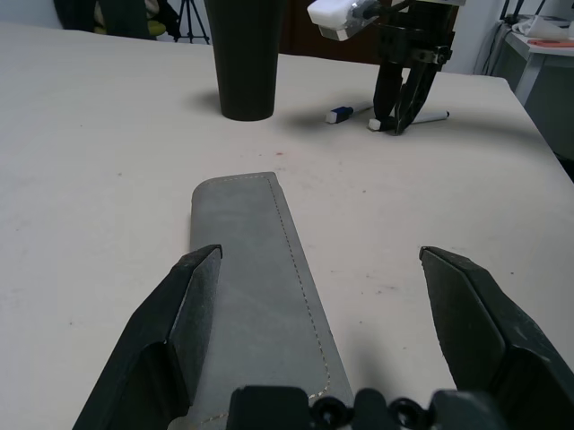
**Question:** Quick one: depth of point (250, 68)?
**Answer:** 34.9 centimeters.

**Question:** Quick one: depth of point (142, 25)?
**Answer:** 142.4 centimeters.

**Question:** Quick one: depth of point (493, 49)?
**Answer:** 159.8 centimeters.

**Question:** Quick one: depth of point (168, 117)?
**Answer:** 38.5 centimeters.

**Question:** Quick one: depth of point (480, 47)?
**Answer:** 177.8 centimeters.

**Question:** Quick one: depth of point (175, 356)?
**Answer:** 7.6 centimeters.

